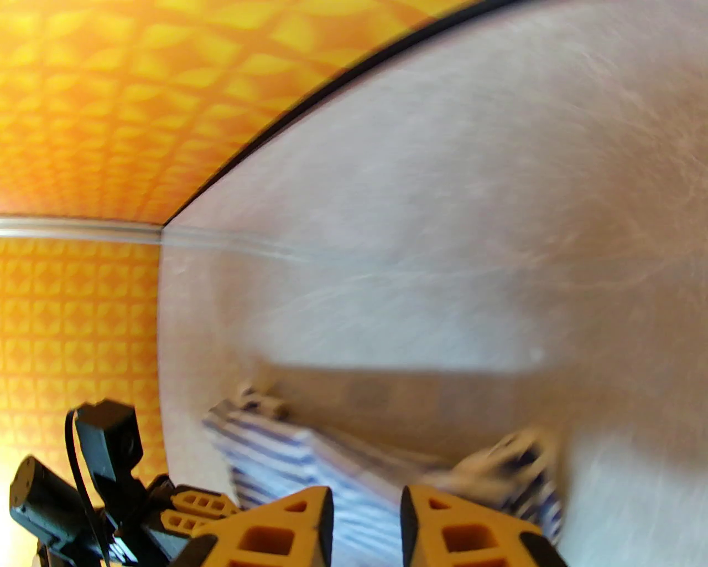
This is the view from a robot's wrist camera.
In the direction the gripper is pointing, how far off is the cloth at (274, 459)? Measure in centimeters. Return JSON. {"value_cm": 7.6}
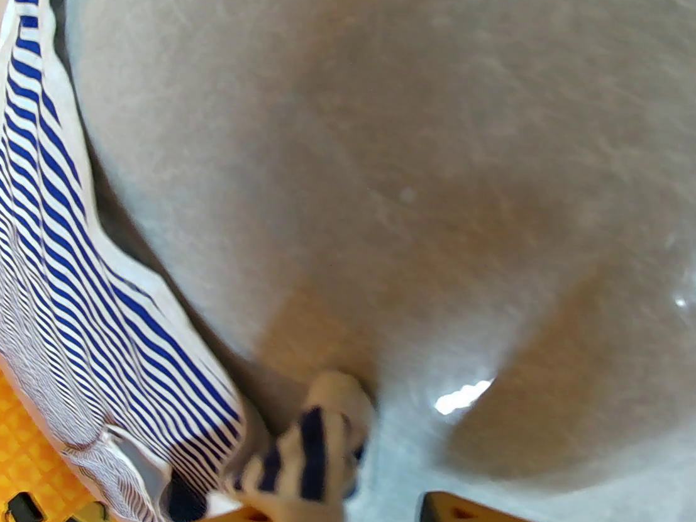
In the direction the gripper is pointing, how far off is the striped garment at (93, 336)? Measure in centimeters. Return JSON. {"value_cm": 7.1}
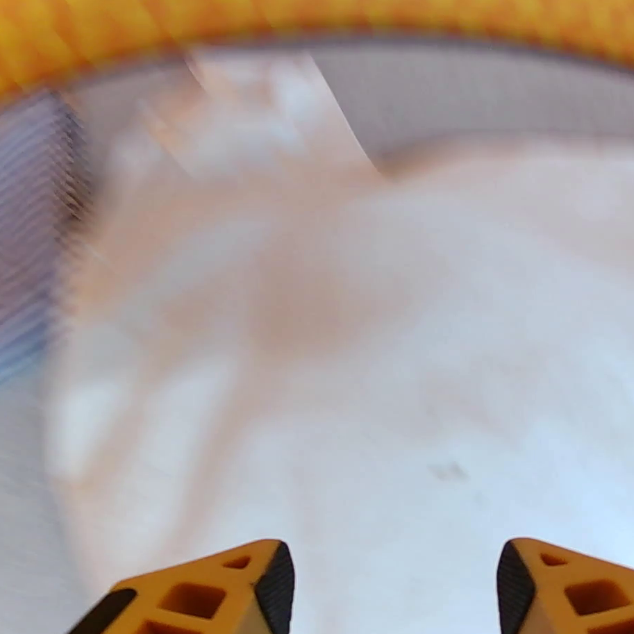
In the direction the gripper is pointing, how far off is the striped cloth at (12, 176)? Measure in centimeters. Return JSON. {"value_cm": 18.6}
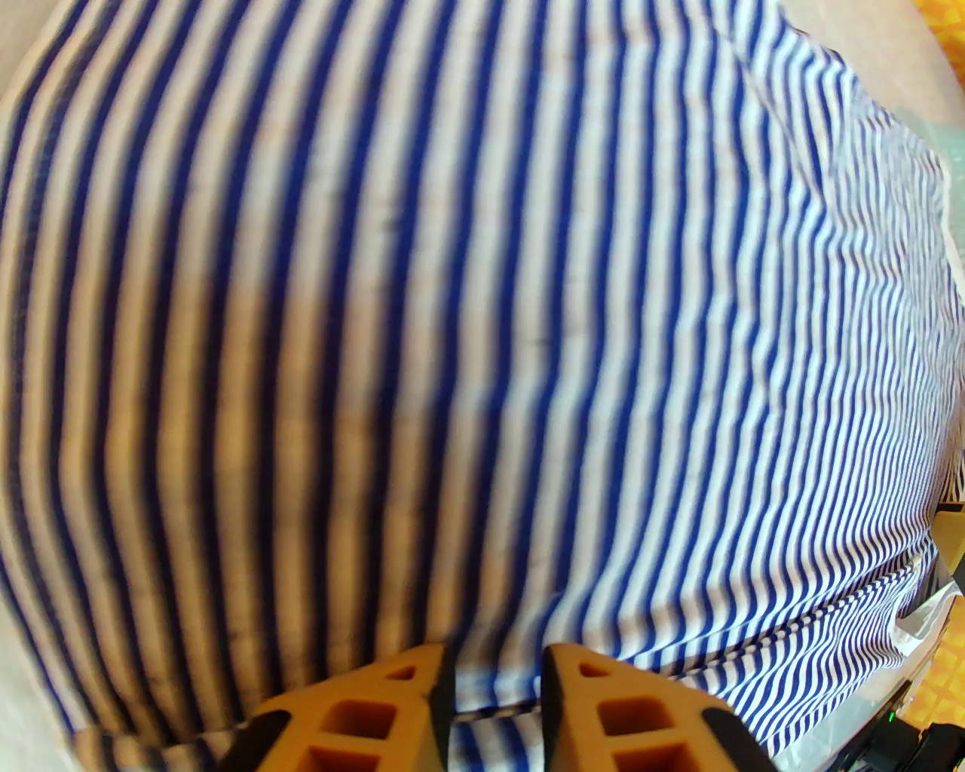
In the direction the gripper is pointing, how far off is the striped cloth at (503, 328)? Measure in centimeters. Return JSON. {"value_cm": 2.2}
